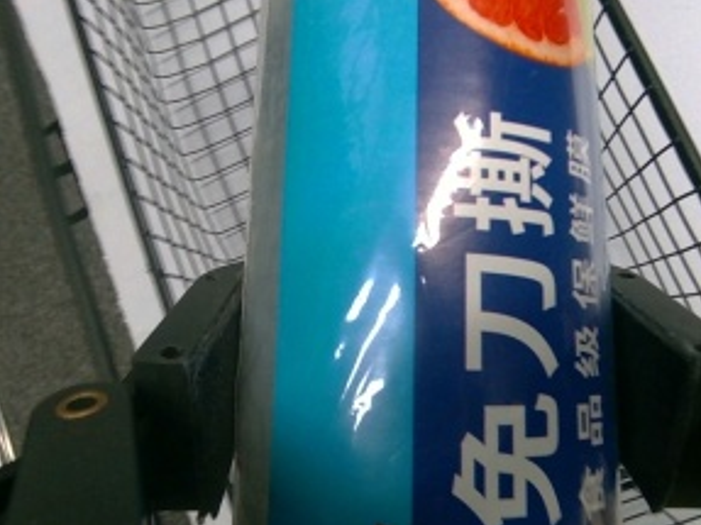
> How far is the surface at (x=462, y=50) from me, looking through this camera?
about 6.6 centimeters
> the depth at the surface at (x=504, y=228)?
about 6.3 centimeters
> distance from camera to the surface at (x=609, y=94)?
about 21.3 centimeters
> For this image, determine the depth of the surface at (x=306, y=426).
about 6.1 centimeters
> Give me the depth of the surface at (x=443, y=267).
about 6.1 centimeters
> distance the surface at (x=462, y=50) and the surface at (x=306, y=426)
about 5.0 centimeters
